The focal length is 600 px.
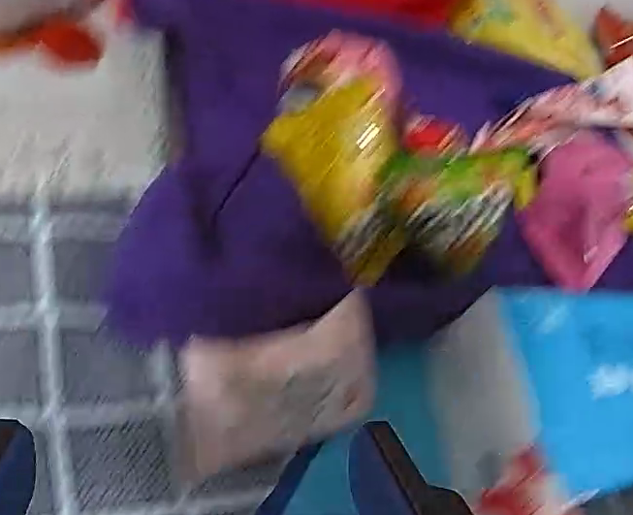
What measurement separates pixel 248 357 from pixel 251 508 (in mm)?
58

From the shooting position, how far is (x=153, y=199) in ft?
0.702

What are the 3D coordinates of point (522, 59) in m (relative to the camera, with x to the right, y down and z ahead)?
(0.160, -0.146, 0.413)

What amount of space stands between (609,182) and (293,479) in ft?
0.768

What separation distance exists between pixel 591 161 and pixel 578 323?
12.1cm

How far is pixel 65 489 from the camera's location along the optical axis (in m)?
0.179

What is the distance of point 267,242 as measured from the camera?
26.4 centimetres

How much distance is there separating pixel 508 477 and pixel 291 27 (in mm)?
277

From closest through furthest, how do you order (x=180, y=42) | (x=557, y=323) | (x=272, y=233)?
(x=557, y=323)
(x=272, y=233)
(x=180, y=42)

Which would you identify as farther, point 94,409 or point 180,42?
point 180,42

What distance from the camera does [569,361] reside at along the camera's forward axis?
0.717 feet

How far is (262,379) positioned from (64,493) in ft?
0.259

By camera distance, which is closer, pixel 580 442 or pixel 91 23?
pixel 580 442

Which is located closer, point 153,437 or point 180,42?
point 153,437

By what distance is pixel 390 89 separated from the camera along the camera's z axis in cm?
27.2

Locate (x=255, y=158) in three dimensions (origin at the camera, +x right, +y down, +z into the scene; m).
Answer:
(-0.029, -0.049, 0.291)

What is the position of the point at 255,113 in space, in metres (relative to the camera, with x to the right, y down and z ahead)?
(-0.031, -0.076, 0.308)

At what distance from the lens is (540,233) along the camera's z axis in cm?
32.3

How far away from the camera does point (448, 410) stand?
0.244 m

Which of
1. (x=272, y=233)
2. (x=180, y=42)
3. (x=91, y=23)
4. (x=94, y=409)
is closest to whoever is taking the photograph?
(x=94, y=409)

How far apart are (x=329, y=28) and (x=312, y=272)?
17.6cm

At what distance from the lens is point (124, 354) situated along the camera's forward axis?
213 mm

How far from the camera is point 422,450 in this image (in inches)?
9.50
